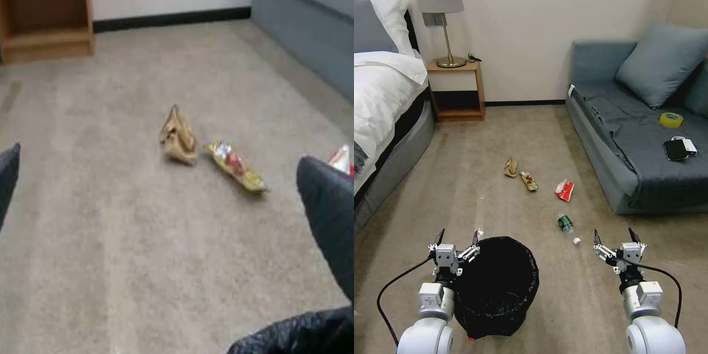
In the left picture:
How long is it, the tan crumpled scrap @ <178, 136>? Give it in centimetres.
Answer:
13.2 cm
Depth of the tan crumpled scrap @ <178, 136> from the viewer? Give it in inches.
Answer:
36.9 in
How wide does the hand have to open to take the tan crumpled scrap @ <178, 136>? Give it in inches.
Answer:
3.0 in
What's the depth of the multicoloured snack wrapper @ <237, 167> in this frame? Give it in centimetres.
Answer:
86.2 cm
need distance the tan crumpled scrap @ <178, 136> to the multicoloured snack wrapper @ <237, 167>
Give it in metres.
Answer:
0.161 m
